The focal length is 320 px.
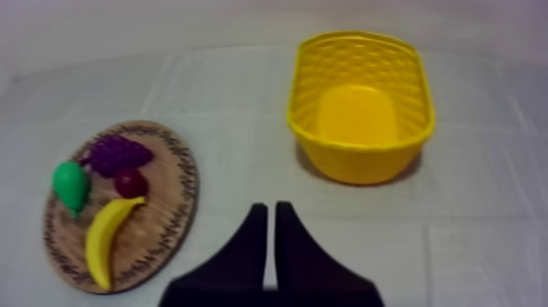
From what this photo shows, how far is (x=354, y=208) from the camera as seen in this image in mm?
403

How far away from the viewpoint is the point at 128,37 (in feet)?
2.118

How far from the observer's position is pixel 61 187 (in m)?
0.412

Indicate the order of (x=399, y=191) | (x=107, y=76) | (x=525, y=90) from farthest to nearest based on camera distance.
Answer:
(x=107, y=76) > (x=525, y=90) > (x=399, y=191)

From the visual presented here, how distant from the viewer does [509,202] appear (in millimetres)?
375

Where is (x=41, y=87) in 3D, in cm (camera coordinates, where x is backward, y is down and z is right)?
(-67.8, -18.5, -67.2)

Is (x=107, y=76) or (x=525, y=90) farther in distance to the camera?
(x=107, y=76)

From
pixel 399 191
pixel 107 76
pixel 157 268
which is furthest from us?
pixel 107 76

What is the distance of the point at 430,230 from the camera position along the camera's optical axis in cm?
37.2

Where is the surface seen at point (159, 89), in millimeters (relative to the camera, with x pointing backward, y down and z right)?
(-584, -128, -244)

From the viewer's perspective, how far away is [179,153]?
0.468 metres

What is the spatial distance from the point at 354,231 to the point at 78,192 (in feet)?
1.379

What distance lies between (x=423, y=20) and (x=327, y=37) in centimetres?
24.7

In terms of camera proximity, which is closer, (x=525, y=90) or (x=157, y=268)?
(x=157, y=268)

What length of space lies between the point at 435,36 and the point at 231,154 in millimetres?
471

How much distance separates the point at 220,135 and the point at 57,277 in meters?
0.359

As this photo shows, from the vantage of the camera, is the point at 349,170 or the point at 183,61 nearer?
the point at 349,170

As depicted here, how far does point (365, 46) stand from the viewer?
0.467m

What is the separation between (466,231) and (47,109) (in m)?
0.881

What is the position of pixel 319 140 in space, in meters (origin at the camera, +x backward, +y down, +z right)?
(-0.341, -0.015, 0.039)

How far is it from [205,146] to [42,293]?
14.62 inches

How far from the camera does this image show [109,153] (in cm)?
44.2

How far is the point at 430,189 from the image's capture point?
1.334 feet
